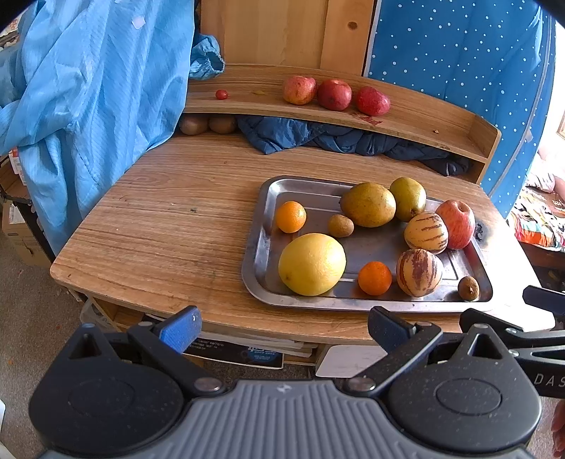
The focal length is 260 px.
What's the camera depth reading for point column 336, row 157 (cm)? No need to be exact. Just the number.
45
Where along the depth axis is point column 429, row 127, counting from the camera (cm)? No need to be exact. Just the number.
46
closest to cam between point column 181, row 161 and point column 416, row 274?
point column 416, row 274
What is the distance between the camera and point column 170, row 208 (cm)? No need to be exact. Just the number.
32
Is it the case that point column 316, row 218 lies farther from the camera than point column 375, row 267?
Yep
